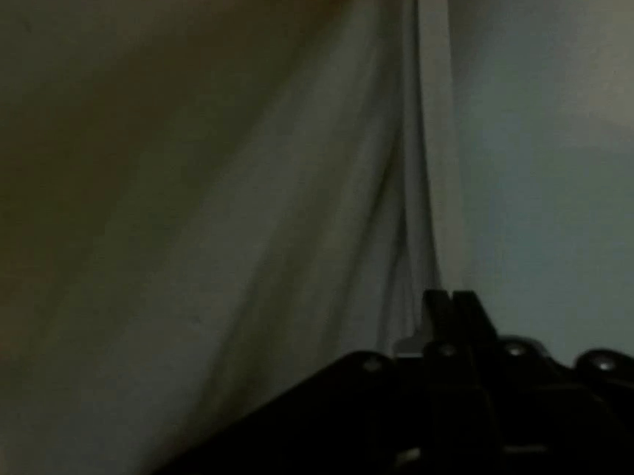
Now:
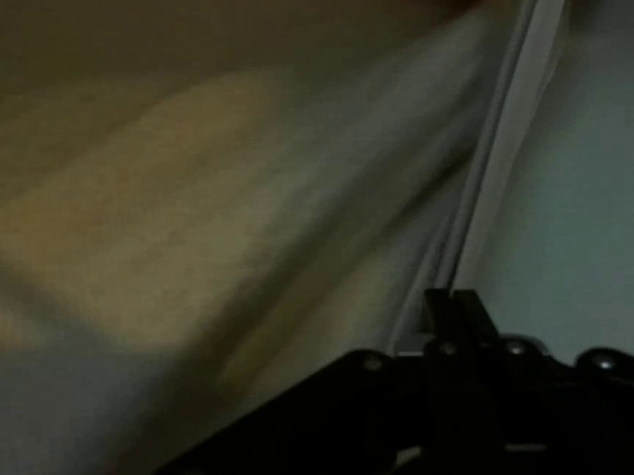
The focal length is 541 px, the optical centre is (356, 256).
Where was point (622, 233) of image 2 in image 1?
[562, 182]
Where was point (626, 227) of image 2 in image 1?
[565, 174]
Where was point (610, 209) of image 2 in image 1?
[544, 157]
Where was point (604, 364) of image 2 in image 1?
on the gripper
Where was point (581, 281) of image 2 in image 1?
[535, 250]
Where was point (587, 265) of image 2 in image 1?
[536, 230]
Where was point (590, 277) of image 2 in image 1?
[542, 243]
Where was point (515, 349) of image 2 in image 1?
on the gripper
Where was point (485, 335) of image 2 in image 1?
on the gripper
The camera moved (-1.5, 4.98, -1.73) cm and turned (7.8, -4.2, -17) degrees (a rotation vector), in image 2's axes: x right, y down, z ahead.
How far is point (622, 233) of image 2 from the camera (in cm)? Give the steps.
Match in image 1: (562, 182)
Lens distortion: small
With the camera's turn undone = (562, 182) rotated by (-7.8, 4.2, 17) degrees = (610, 325)
Shift in y = 325 − 233 = 92 px
Pixels from centre = 325 − 256 = 69 px
Depth = (focal length × move down − pixels from centre × move ahead) / shift = (541 × 4.98 − 69 × (-1.73)) / 92 = (2694.18 − (-119.37)) / 92 = 2813.55 / 92 = 30.6 cm
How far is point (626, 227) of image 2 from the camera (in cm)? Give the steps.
Match in image 1: (565, 174)
Lens distortion: small
With the camera's turn undone = (565, 174) rotated by (-7.8, 4.2, 17) degrees = (615, 318)
Shift in y = 318 − 227 = 91 px
Pixels from centre = 318 − 256 = 62 px
Depth = (focal length × move down − pixels from centre × move ahead) / shift = (541 × 4.98 − 62 × (-1.73)) / 91 = (2694.18 − (-107.26)) / 91 = 2801.44 / 91 = 30.8 cm
